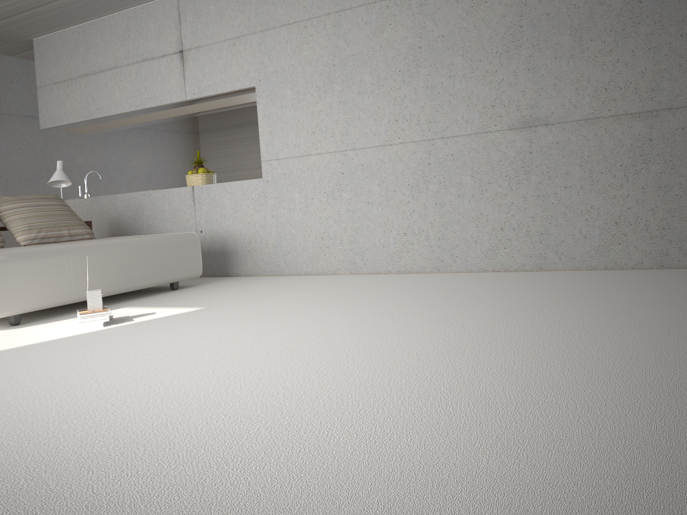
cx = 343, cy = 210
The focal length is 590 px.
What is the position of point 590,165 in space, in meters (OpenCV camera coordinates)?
(1.94, -0.35, 4.65)

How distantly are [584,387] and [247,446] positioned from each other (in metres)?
1.09

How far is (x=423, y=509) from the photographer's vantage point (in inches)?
49.0

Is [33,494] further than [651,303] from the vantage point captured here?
No

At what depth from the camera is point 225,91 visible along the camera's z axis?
6296 mm

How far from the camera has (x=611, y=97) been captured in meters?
4.57

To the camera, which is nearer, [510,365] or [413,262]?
[510,365]

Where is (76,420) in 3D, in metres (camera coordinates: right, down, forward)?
(-0.90, 0.71, 2.00)

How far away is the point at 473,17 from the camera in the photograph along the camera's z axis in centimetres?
504

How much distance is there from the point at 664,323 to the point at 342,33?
3926 mm

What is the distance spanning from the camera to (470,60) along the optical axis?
506 centimetres

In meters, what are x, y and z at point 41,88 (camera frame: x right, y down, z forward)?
(-3.92, -1.58, 7.68)

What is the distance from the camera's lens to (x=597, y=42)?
4595 millimetres

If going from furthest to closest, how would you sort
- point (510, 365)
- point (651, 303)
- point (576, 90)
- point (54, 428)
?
point (576, 90), point (651, 303), point (510, 365), point (54, 428)

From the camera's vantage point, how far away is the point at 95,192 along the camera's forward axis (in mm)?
9490

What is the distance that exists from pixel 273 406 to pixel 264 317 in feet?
5.67

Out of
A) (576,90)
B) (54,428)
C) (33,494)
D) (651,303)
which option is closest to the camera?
(33,494)

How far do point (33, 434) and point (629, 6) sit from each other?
4.66 meters

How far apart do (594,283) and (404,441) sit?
2.87m

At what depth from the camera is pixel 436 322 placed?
3.13 m

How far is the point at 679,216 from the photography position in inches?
173

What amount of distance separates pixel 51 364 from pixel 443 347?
187 cm

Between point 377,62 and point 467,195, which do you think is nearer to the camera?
point 467,195
